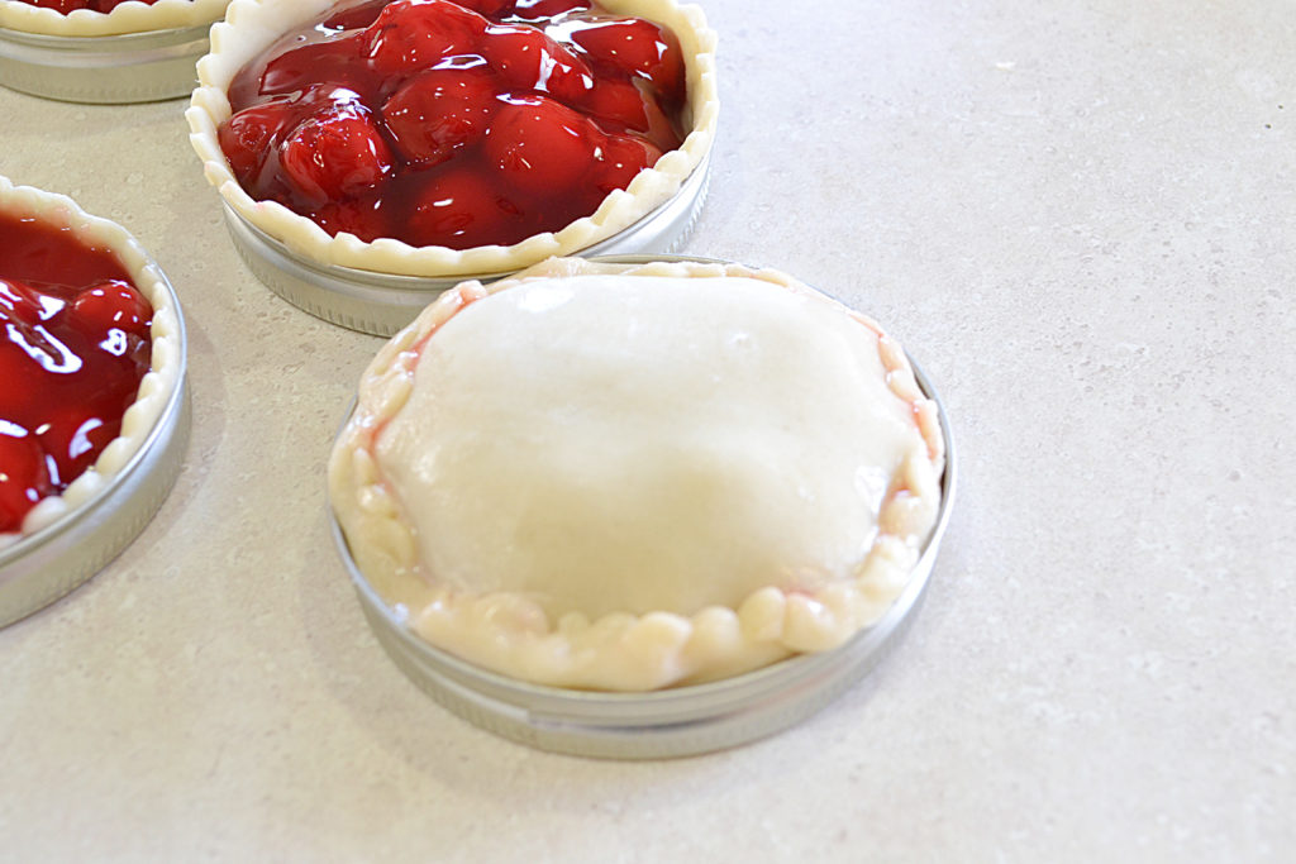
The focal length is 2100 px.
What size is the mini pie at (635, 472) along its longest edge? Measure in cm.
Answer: close to 8.4 centimetres
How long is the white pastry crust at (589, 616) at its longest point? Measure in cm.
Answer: My estimate is 8.0 centimetres.
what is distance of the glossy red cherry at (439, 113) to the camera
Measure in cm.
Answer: Around 33.7 centimetres.
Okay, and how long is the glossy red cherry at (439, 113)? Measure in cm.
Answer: It comes to about 1.9 centimetres.
